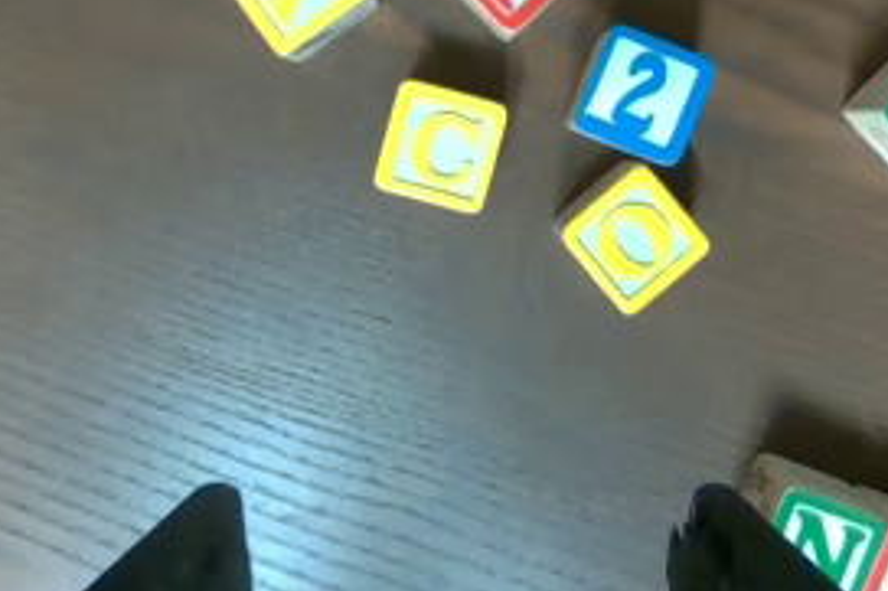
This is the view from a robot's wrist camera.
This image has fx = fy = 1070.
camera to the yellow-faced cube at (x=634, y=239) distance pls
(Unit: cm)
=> 28.1 cm
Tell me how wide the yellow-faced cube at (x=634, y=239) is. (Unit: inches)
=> 1.2 in
